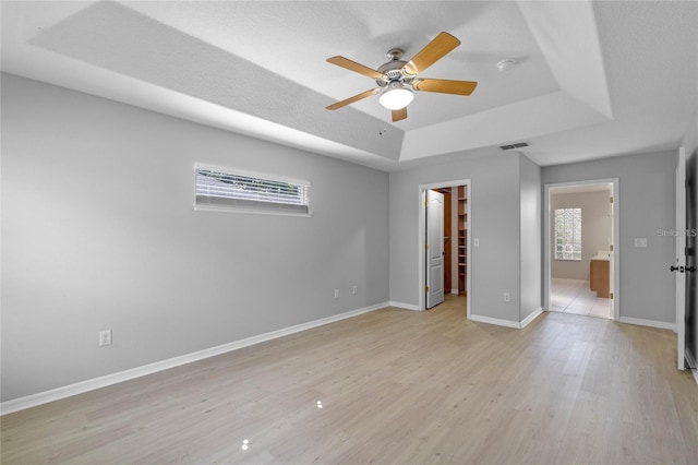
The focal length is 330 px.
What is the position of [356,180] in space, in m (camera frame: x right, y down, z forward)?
(0.11, -0.83, 5.30)

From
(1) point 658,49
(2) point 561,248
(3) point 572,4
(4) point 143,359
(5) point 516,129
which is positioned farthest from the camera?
(2) point 561,248

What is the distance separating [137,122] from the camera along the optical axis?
9.98 feet

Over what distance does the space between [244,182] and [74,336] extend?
6.94 ft

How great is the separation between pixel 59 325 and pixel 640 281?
672cm

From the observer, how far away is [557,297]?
260 inches

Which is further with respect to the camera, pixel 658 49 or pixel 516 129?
pixel 516 129

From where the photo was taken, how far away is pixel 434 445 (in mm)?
2041

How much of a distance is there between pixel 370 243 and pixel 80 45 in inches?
167

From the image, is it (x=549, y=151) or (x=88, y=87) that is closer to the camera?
(x=88, y=87)

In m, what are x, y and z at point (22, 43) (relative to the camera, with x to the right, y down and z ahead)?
(-2.08, -1.20, 2.10)

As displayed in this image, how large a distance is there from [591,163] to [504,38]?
366cm

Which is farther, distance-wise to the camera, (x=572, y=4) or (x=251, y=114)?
(x=251, y=114)

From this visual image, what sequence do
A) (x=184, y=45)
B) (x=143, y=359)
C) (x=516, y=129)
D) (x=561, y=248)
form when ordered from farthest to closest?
(x=561, y=248), (x=516, y=129), (x=143, y=359), (x=184, y=45)

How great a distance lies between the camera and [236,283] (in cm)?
376

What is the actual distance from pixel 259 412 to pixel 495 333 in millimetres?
3181

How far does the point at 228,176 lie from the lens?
12.2ft

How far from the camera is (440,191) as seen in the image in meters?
6.94

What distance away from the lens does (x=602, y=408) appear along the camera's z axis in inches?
96.3

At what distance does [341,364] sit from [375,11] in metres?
3.02

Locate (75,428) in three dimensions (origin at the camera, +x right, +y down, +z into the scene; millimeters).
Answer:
(-1845, 1322, 2232)

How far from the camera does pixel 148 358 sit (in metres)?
3.10

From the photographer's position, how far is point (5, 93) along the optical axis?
95.3 inches
